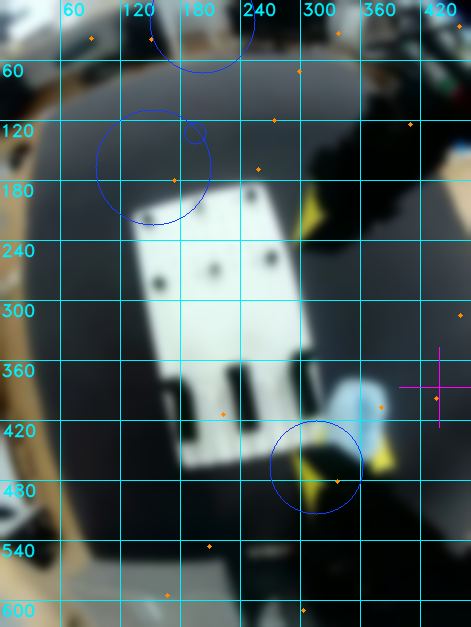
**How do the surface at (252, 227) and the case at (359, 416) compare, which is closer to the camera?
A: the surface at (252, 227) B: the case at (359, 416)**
B

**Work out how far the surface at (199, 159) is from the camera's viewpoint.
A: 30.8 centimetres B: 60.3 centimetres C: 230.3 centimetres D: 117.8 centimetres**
A

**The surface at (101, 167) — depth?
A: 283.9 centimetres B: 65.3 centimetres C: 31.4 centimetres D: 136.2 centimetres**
C

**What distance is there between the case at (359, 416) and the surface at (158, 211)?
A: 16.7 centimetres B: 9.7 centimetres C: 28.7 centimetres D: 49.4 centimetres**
C

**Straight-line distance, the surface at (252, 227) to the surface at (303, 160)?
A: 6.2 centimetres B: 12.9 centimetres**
B

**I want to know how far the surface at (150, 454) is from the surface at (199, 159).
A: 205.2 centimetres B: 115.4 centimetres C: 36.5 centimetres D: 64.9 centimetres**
C

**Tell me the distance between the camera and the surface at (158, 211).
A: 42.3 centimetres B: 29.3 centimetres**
B

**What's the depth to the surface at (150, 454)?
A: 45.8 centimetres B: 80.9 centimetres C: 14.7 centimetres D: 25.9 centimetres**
D

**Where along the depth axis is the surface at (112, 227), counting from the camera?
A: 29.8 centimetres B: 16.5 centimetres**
A

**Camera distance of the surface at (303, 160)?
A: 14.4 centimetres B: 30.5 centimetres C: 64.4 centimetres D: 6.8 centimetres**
B

